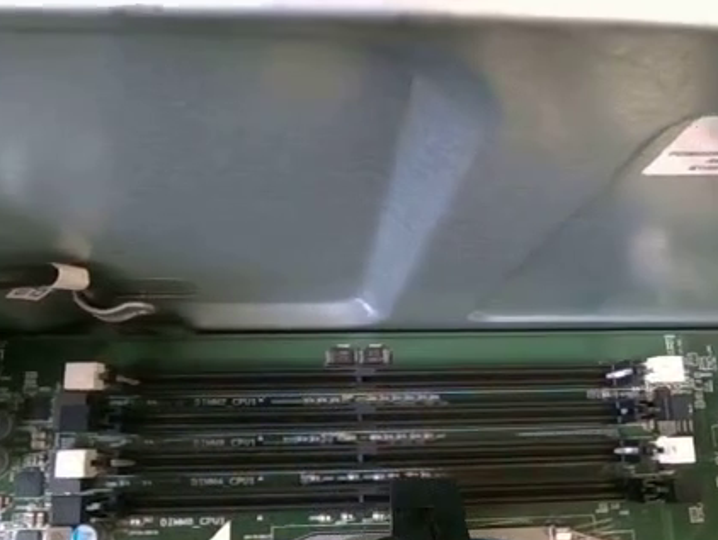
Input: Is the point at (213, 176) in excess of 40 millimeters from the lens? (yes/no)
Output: Yes
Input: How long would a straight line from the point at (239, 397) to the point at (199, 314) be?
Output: 24 millimeters
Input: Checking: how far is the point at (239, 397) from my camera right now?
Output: 177 millimeters
